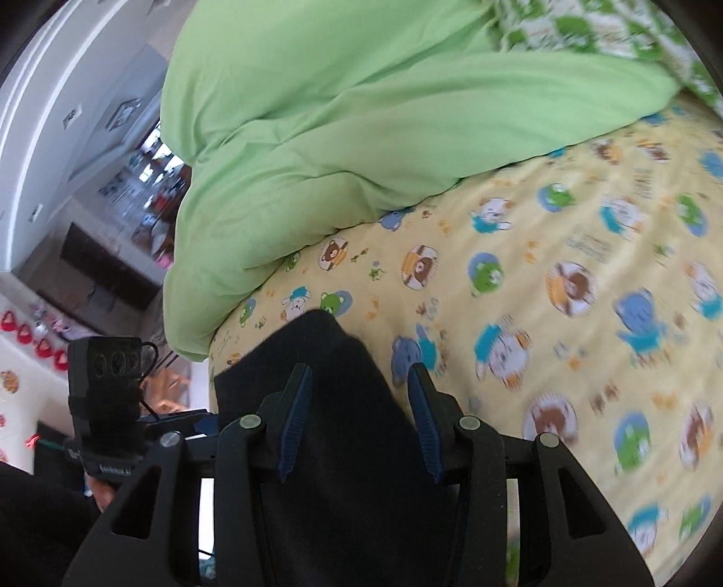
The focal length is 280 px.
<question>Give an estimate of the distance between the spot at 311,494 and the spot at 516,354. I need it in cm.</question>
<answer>13.2 centimetres</answer>
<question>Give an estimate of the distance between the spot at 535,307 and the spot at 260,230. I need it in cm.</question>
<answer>23.6 centimetres</answer>
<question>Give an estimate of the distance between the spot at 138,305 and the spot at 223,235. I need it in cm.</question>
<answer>482.3 centimetres</answer>
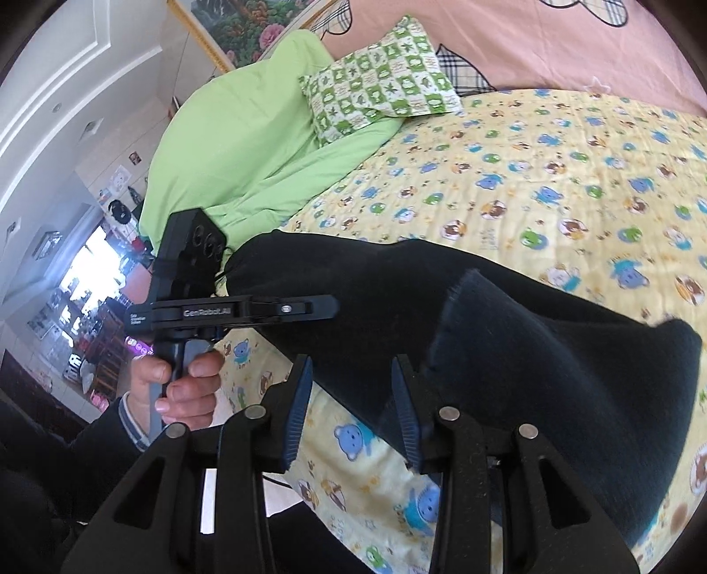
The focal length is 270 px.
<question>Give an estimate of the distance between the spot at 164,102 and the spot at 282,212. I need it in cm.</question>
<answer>292.0 centimetres</answer>
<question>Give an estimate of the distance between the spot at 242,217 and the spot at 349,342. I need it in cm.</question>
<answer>45.0 centimetres</answer>
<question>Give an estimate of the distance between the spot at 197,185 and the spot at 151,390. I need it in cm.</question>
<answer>58.7 centimetres</answer>
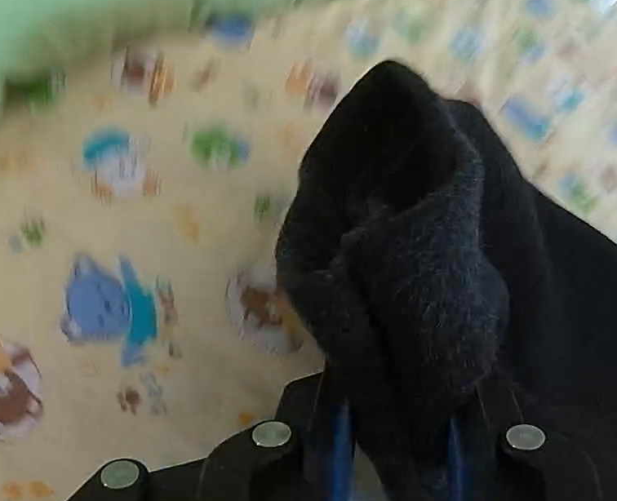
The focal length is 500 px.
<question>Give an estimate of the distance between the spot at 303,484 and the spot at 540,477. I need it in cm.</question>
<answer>3.7 centimetres</answer>
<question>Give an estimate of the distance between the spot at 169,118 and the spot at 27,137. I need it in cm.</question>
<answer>6.2 centimetres</answer>
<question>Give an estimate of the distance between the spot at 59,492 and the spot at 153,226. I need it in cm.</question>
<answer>9.6 centimetres</answer>
